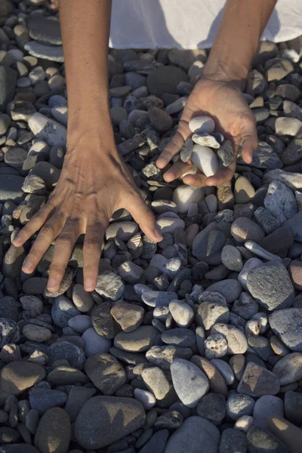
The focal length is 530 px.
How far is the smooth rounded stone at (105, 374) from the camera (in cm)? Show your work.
Edge pixels: (90, 355), (119, 388)
Actual span ≈ 4.1 cm
Span in the image = √((119 - 90)² + (388 - 355)²) = 44 px
Distance from the camera = focal length × actual span / span in the image = 530 × 4.1 / 44 = 49.4 cm
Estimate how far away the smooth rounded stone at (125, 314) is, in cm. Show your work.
Edge pixels: (110, 312), (144, 312)
Actual span ≈ 3.5 cm
Span in the image = 144 - 110 = 34 px
Distance from the camera = focal length × actual span / span in the image = 530 × 3.5 / 34 = 54.6 cm
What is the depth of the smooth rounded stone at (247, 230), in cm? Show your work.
Edge pixels: (230, 232), (264, 232)
Actual span ≈ 3.8 cm
Span in the image = 264 - 230 = 34 px
Distance from the camera = focal length × actual span / span in the image = 530 × 3.8 / 34 = 59.2 cm
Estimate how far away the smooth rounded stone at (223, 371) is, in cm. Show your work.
Edge pixels: (214, 358), (232, 384)
Actual span ≈ 2.9 cm
Span in the image = √((232 - 214)² + (384 - 358)²) = 32 px
Distance from the camera = focal length × actual span / span in the image = 530 × 2.9 / 32 = 48.0 cm
